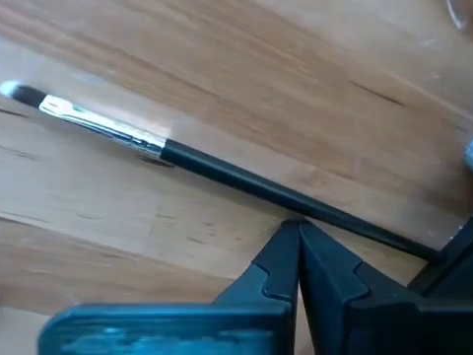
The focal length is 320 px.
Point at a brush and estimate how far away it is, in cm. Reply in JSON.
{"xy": [152, 144], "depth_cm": 8.7}
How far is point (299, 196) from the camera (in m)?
0.100
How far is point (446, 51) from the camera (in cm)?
8.1
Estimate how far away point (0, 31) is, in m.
0.070
